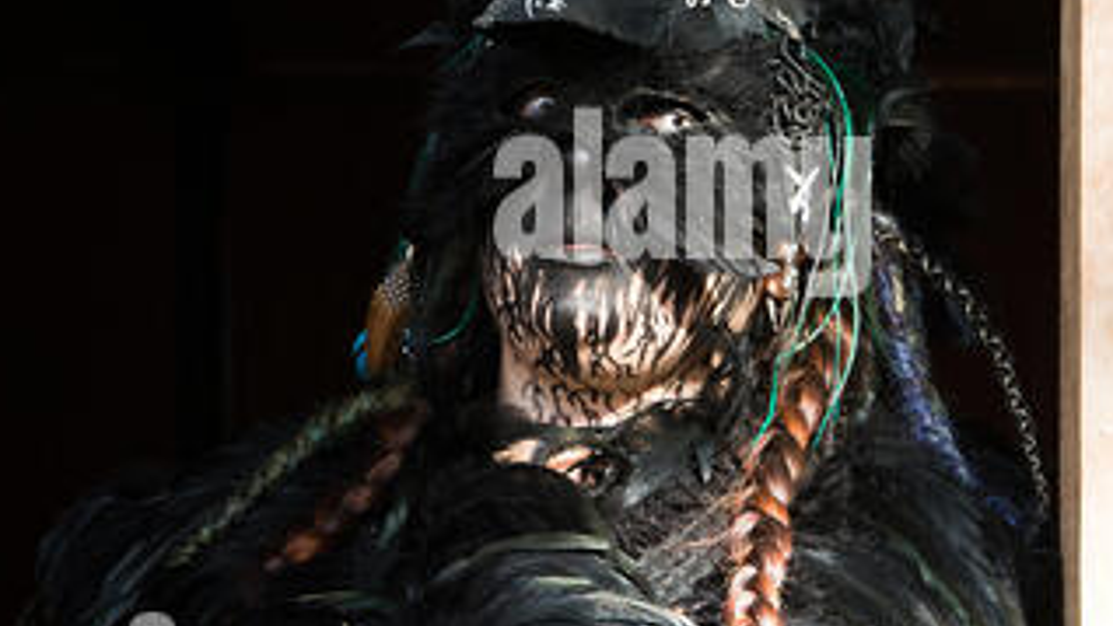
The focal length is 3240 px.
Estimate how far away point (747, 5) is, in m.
1.49
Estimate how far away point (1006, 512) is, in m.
1.53
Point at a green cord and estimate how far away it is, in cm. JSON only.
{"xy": [838, 299], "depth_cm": 151.6}
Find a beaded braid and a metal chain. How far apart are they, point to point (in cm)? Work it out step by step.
Beaded braid: at (771, 526), depth: about 145.0 cm
Metal chain: at (995, 361), depth: about 152.7 cm
Offset in the image plane: about 12.9 cm
Depth offset = 152.7 - 145.0 = 7.7 cm
Distance = sqrt(offset in the image plane^2 + depth offset^2) = sqrt(12.9^2 + 7.7^2) = 15.0 cm
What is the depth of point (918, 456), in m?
1.52
